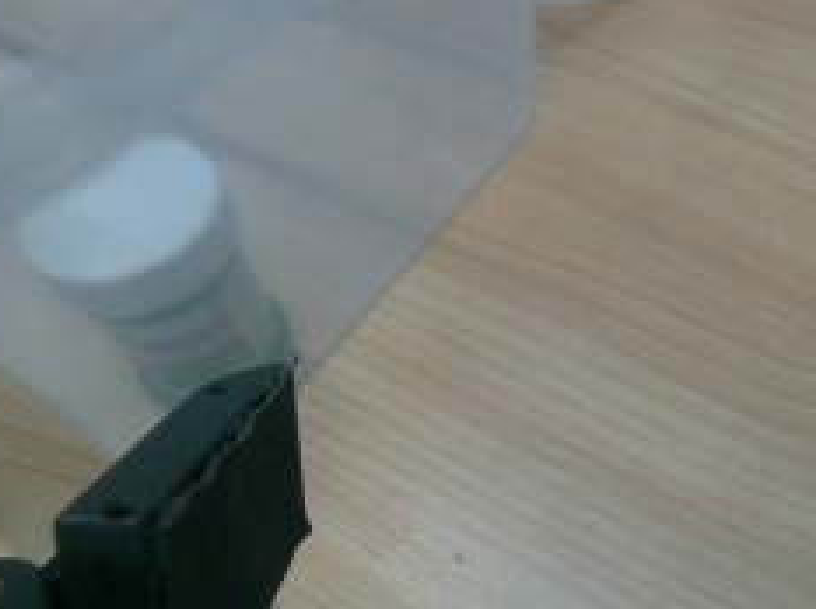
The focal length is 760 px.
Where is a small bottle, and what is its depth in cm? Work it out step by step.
Pixel: (127, 243)
Edge pixels: (86, 310), (238, 238)
Size in the image = sqrt((238 - 86)**2 + (310 - 238)**2) = 168 px
Physical size ~ 3.1 cm
Depth = focal length * physical size / size in the image = 760 * 3.1 / 168 = 14.0 cm
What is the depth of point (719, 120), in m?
0.245
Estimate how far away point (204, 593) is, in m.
0.072
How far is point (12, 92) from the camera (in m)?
0.266
